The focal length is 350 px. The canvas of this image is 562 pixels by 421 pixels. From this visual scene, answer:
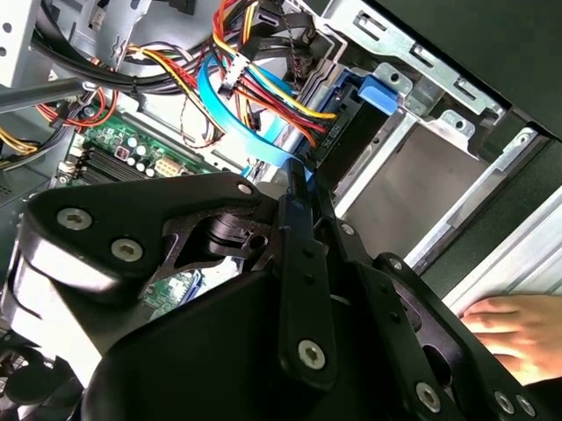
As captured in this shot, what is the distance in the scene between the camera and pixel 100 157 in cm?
30.9

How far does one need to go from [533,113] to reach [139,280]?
152 millimetres

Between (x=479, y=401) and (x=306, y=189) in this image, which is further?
(x=306, y=189)

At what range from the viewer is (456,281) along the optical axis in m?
0.17

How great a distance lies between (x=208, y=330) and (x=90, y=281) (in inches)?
0.96

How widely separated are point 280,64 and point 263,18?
8.0 cm

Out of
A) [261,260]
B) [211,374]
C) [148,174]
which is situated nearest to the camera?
[211,374]

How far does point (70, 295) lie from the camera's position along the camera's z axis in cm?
6.7

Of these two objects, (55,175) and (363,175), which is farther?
(55,175)

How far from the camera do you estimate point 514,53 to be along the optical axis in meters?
0.13

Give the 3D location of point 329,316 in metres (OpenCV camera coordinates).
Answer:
(0.011, 0.024, 0.076)

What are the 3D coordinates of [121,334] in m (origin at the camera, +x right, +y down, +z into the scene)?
(-0.030, 0.024, 0.066)

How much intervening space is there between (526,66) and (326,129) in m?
0.08

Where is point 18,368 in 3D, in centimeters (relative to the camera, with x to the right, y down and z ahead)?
(-23.5, 14.4, 30.9)

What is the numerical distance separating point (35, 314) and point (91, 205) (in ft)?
0.09

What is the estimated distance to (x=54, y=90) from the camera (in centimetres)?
23.9

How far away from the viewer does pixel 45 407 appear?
30.4cm

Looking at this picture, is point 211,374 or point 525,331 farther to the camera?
point 525,331

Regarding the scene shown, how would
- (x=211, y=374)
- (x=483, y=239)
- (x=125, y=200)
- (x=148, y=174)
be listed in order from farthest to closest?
(x=148, y=174) > (x=483, y=239) > (x=125, y=200) > (x=211, y=374)

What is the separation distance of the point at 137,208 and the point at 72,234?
0.055 feet

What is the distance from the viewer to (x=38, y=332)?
2.96 inches

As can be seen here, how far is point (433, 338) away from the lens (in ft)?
0.33

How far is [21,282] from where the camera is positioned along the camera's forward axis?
2.80 inches
